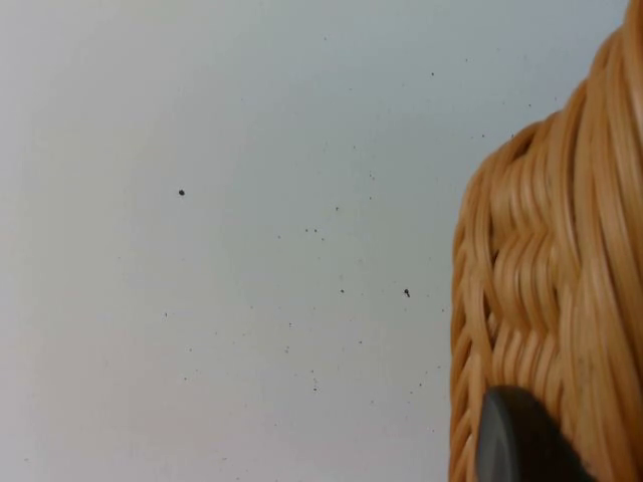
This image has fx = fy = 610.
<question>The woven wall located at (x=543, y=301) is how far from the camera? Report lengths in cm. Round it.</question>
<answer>Its depth is about 11 cm.</answer>
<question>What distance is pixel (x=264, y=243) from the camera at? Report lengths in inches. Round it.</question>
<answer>11 in, roughly.</answer>
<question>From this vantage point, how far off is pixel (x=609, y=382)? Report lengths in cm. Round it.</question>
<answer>About 9 cm.</answer>
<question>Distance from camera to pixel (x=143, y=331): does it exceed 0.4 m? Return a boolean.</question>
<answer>false</answer>
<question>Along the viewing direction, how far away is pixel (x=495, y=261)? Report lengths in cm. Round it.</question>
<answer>I'd say 12 cm.</answer>
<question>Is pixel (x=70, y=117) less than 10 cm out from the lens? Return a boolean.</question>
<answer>false</answer>
